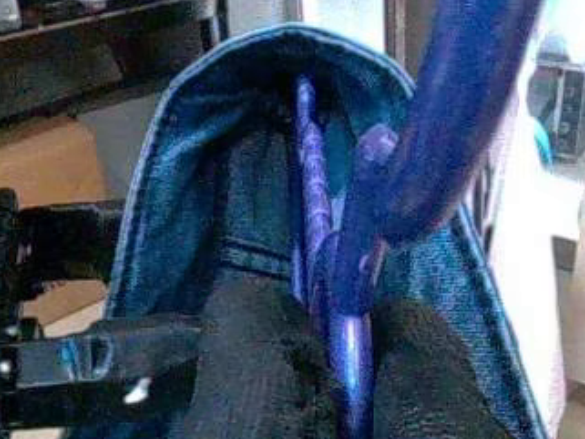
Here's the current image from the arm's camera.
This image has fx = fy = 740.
- Is the spot at pixel (443, 281) farther from the camera than the spot at pixel (82, 365), or is it the other way around?
- the spot at pixel (82, 365)
- Which is the more distant of the spot at pixel (152, 418) and the spot at pixel (463, 428)?
- the spot at pixel (152, 418)
- Tell me the distance from the camera to the spot at pixel (62, 388).
- about 178 mm
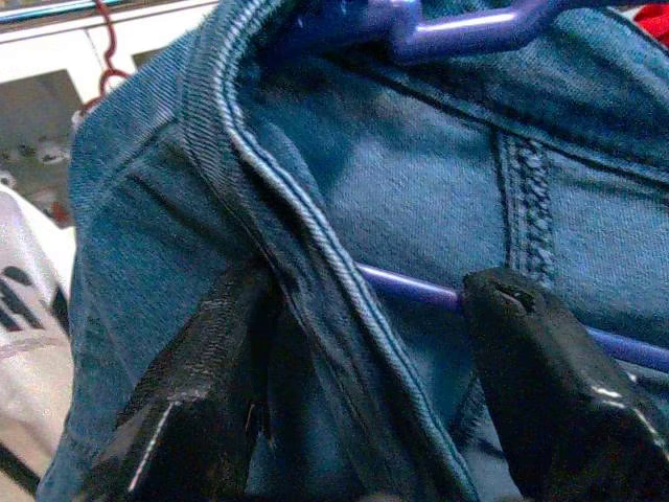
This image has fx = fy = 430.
- Is the spot at pixel (500, 90) farther from the camera than the spot at pixel (390, 377), or is it the other way around?
- the spot at pixel (500, 90)
- Which is the more distant of the spot at pixel (599, 254) and the spot at pixel (279, 306)?
- the spot at pixel (599, 254)
- Tell me the distance from the camera to the spot at pixel (212, 249).
- about 103 mm
